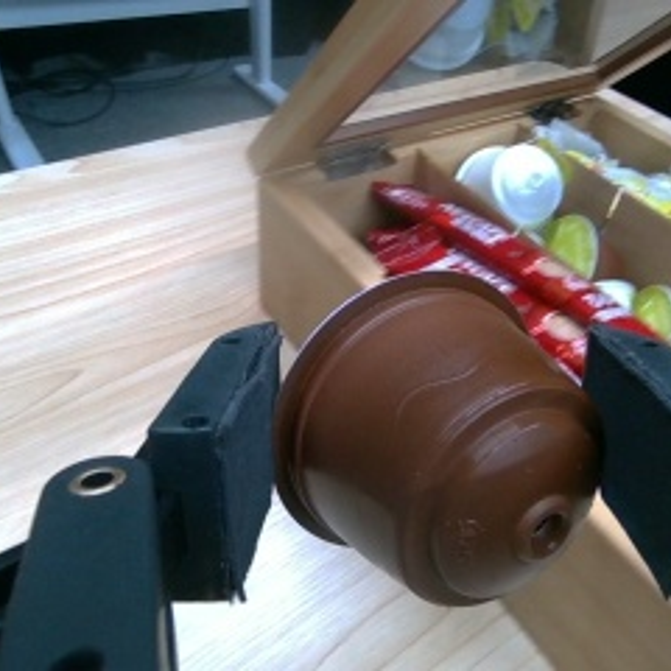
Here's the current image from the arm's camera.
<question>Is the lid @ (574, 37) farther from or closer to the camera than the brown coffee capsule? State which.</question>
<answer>farther</answer>
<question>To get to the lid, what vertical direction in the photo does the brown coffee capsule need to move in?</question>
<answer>up</answer>
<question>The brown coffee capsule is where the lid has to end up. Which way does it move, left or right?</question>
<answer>left</answer>
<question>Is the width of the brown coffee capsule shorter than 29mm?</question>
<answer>No.</answer>
